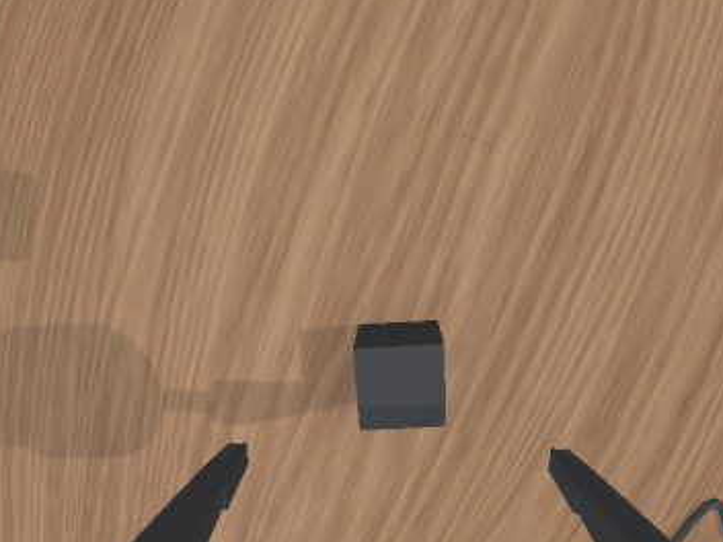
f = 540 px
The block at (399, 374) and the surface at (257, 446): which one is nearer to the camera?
The block at (399, 374)

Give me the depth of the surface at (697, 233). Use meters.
About 0.226 m

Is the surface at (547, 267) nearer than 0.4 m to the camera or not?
Yes

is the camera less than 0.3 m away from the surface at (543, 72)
Yes

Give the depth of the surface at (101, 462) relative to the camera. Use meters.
About 0.267 m

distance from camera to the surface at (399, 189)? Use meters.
About 0.232 m

